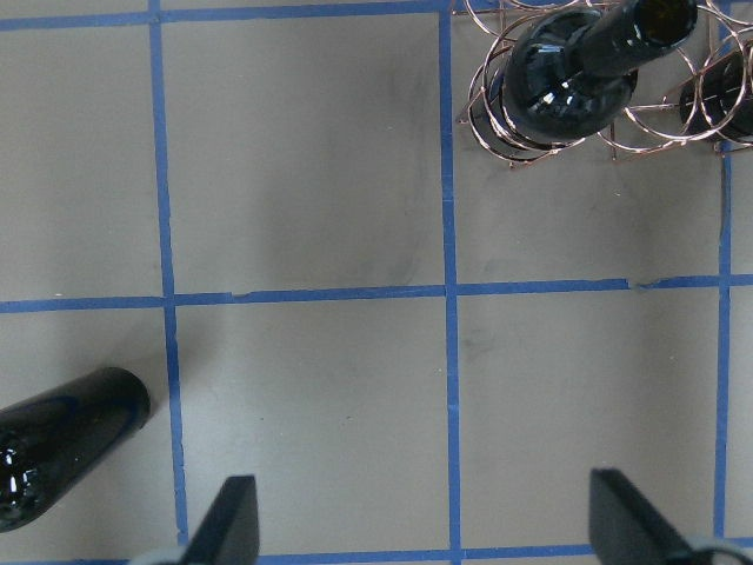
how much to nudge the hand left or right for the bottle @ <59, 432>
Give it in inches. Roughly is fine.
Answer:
Left by 9 inches.
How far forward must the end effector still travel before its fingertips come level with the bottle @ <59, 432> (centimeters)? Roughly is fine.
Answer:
~19 centimeters.
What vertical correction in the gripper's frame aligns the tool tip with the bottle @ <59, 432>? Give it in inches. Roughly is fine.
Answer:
Down by 2 inches.
